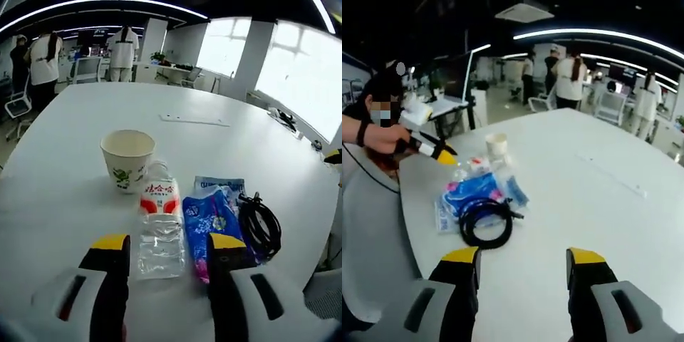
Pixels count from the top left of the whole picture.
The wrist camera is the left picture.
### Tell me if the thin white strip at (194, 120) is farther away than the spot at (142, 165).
Yes

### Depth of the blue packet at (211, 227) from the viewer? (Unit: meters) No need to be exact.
The depth is 0.19 meters.

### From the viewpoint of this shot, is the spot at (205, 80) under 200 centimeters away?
No

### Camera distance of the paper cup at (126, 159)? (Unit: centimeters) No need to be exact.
Roughly 17 centimeters.

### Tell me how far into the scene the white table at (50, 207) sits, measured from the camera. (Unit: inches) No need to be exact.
The white table at (50, 207) sits about 7 inches away.

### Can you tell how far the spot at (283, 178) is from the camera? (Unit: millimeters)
372 millimeters from the camera.

